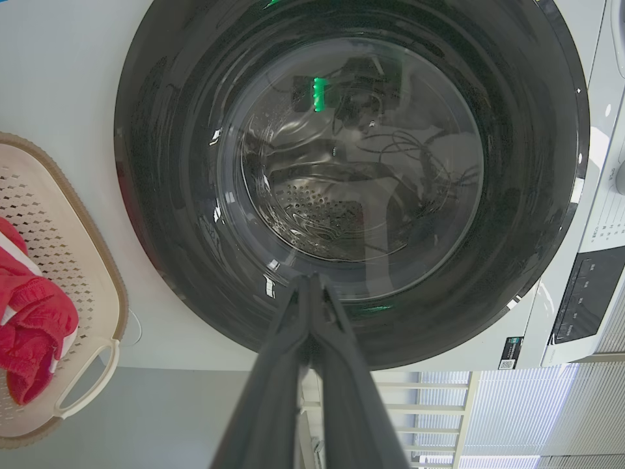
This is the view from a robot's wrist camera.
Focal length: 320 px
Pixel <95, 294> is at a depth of 41 cm.
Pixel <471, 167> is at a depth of 32 cm.
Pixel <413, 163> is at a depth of 34 cm.
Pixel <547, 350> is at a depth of 42 cm.
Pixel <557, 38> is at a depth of 23 cm.
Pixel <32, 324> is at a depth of 31 cm.
